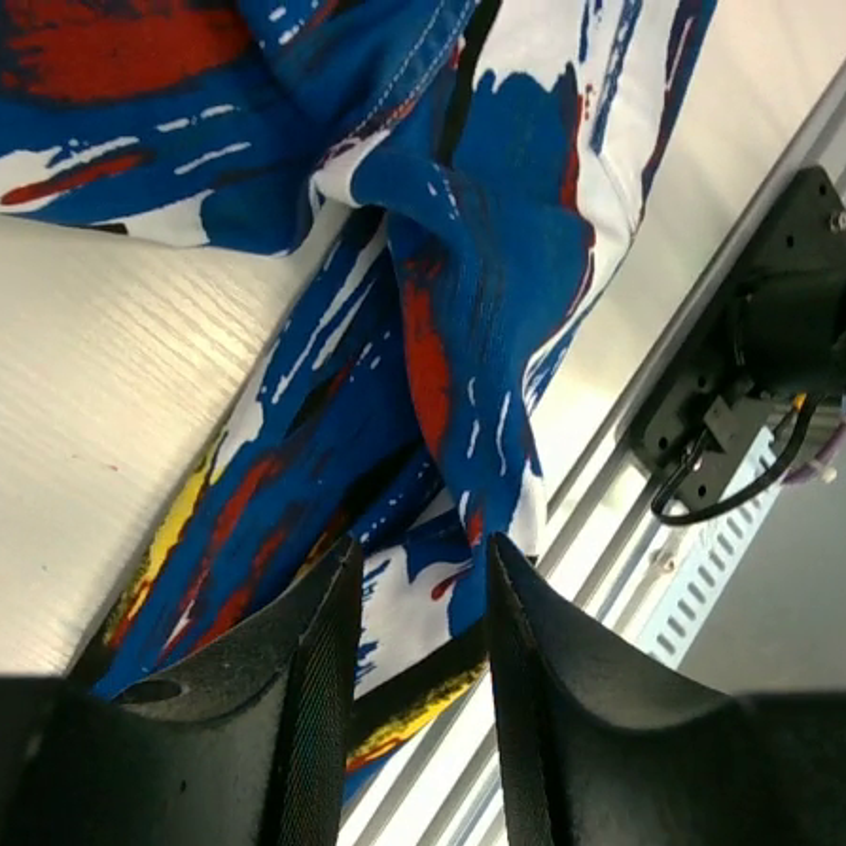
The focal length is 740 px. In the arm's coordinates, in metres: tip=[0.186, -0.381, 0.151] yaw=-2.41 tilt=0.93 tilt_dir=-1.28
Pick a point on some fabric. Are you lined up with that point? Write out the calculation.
Fabric: pixel (493, 133)
Where the gripper would land if lowered vertically: (237, 487)
Error right in the image ≈ 0.073 m
Error up in the image ≈ 0.119 m
Image right, in the arm's axes = (cos(yaw), sin(yaw)) = (cos(-2.41), sin(-2.41)) = (-0.744, -0.668)
Image up, in the arm's axes = (-sin(yaw), cos(yaw)) = (0.668, -0.744)
Move = error right × image right + error up × image up = 0.073 × (-0.744, -0.668) + 0.119 × (0.668, -0.744) = (0.025, -0.137) m
New position = tip + move = (0.186, -0.381) + (0.025, -0.137) = (0.211, -0.518) m
Distance to move = √(0.025² + (-0.137)²) = 0.139 m
Lined up (within 0.02 m)? 0.139 ≥ 0.02, so no
